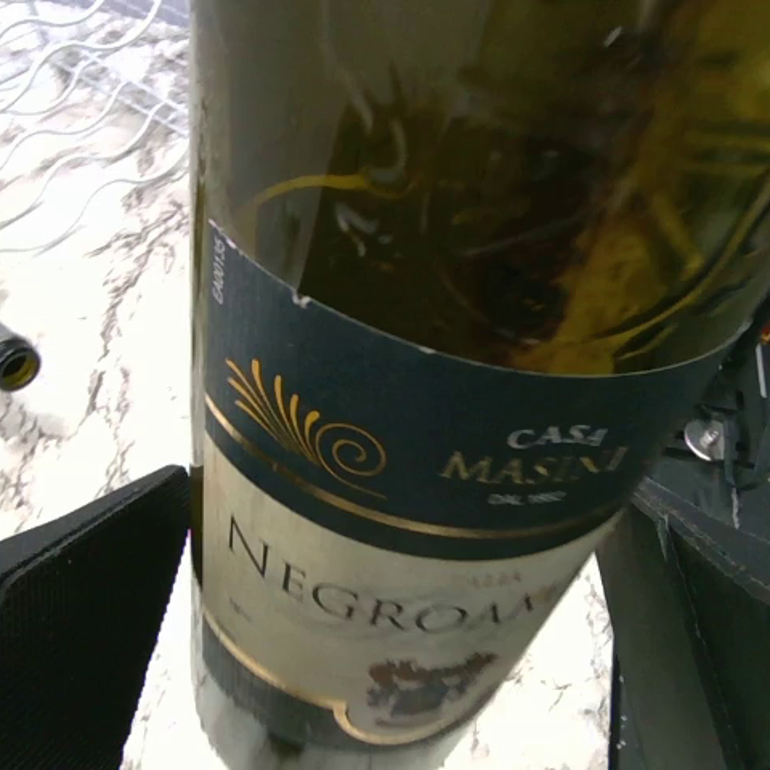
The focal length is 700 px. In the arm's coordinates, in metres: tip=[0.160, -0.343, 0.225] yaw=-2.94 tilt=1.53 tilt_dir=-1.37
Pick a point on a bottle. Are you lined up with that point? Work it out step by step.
Bottle: pixel (517, 180)
Going straight down, the gripper lands at: (371, 716)
Offset right in the picture ≈ 0.008 m
Offset up in the picture ≈ -0.025 m (as if seen from straight overhead; perspective puts the point's pixel above the landing spot)
Picture right, in the arm's axes = (cos(yaw), sin(yaw)) = (cos(-2.94), sin(-2.94)) = (-0.980, -0.200)
Picture up, in the arm's axes = (-sin(yaw), cos(yaw)) = (0.200, -0.980)
Move = offset right × picture right + offset up × picture up = 0.008 × (-0.980, -0.200) + (-0.025) × (0.200, -0.980) = (-0.013, 0.023) m
Target = tip + move = (0.160, -0.343) + (-0.013, 0.023) = (0.147, -0.320) m
Length of the move = √((-0.013)² + 0.023²) = 0.026 m
Lined up (within 0.02 m)? 0.026 ≥ 0.02, so no
